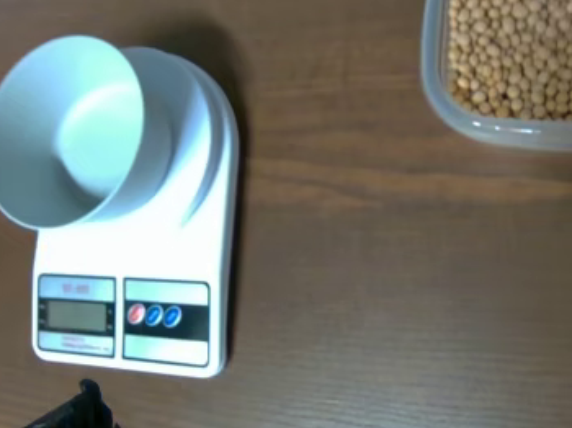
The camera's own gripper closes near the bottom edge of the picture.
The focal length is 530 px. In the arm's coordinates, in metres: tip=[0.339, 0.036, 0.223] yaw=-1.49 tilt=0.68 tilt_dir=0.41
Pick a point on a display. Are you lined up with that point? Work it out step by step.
Display: at (72, 316)
Going straight down, the gripper lands at: (459, 364)
Offset right in the image ≈ -0.266 m
Offset up in the image ≈ 0.028 m
Image right, in the arm's axes = (cos(yaw), sin(yaw)) = (cos(-1.49), sin(-1.49)) = (0.081, -0.997)
Image up, in the arm's axes = (-sin(yaw), cos(yaw)) = (0.997, 0.081)
Move = offset right · image right + offset up · image up = -0.266 · (0.081, -0.997) + 0.028 · (0.997, 0.081) = (0.006, 0.267) m
Target = tip + move = (0.339, 0.036) + (0.006, 0.267) = (0.345, 0.303) m
Distance to move = √(0.006² + 0.267²) = 0.267 m
Lined up (within 0.02 m)? 0.267 ≥ 0.02, so no
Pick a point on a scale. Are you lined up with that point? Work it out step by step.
Scale: at (129, 270)
Going straight down, the gripper lands at: (459, 364)
Offset right in the image ≈ -0.217 m
Offset up in the image ≈ 0.058 m
Image right, in the arm's axes = (cos(yaw), sin(yaw)) = (cos(-1.49), sin(-1.49)) = (0.081, -0.997)
Image up, in the arm's axes = (-sin(yaw), cos(yaw)) = (0.997, 0.081)
Move = offset right · image right + offset up · image up = -0.217 · (0.081, -0.997) + 0.058 · (0.997, 0.081) = (0.040, 0.221) m
Target = tip + move = (0.339, 0.036) + (0.040, 0.221) = (0.379, 0.257) m
Distance to move = √(0.040² + 0.221²) = 0.225 m
Lined up (within 0.02 m)? 0.225 ≥ 0.02, so no
